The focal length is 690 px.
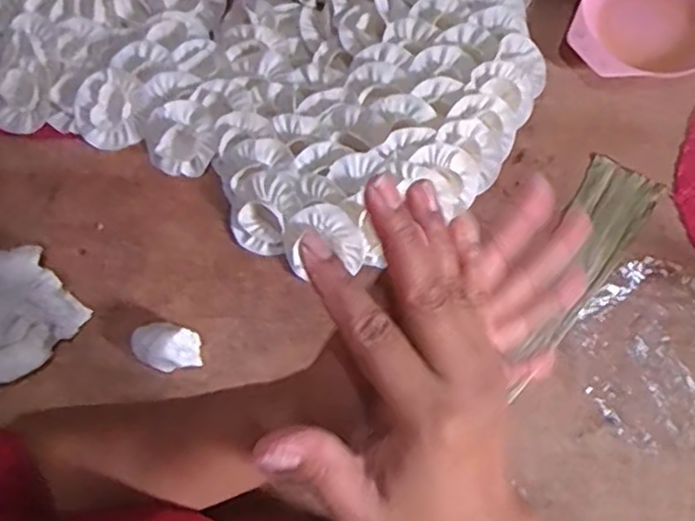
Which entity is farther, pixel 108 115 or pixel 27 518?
pixel 108 115

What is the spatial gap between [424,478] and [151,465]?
0.165m

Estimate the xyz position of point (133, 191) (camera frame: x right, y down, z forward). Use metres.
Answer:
(-0.203, -0.066, 0.669)

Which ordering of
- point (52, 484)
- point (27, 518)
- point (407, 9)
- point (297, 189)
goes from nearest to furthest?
point (27, 518)
point (52, 484)
point (297, 189)
point (407, 9)

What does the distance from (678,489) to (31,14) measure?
752mm

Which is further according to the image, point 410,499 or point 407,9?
point 407,9

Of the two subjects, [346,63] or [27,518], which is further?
[346,63]

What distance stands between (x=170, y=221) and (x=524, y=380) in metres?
0.355

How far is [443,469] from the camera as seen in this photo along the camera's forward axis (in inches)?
10.45

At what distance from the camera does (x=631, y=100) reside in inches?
26.13

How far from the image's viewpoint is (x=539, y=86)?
0.673 m

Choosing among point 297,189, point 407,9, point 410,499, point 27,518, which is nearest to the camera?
point 410,499

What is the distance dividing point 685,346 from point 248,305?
1.269ft

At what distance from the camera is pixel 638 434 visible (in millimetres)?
553

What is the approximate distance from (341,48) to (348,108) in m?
0.074

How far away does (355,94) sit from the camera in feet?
2.151

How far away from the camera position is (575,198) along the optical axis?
63.5cm

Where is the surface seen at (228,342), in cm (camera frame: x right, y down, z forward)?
(-10.5, 7.3, 61.8)

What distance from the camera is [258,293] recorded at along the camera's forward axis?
0.635m

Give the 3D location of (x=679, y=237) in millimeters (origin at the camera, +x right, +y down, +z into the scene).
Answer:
(305, -21, 615)

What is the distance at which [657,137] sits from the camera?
0.652 m

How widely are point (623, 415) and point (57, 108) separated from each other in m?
0.599

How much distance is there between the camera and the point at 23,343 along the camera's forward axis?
1.911 ft
